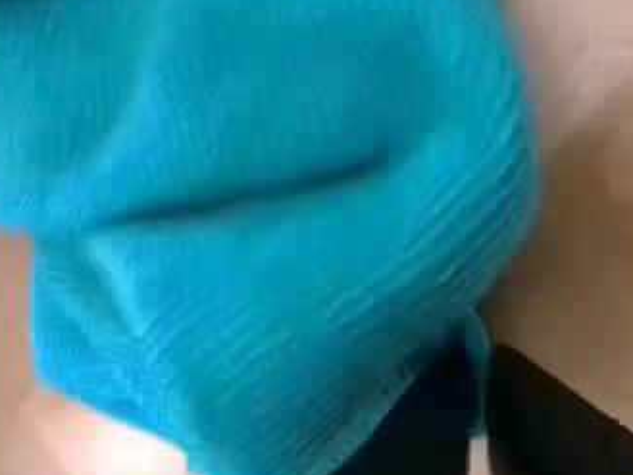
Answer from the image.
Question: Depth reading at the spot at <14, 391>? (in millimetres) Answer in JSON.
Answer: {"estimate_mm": 174}

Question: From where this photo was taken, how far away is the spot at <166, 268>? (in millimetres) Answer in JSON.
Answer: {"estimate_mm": 115}

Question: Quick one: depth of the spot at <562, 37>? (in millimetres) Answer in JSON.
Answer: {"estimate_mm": 99}

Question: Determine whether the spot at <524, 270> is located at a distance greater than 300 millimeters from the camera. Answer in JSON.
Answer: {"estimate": false}

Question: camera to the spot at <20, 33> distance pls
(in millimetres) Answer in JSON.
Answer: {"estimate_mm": 129}

